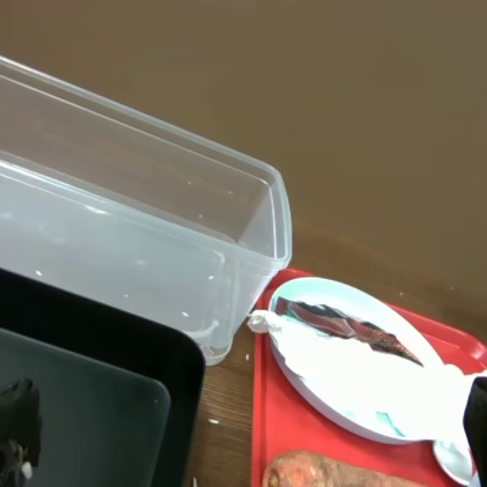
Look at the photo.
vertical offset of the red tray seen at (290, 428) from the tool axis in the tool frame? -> Down by 182 millimeters.
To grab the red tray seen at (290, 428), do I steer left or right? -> right
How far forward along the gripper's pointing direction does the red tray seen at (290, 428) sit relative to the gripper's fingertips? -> 152 millimeters.
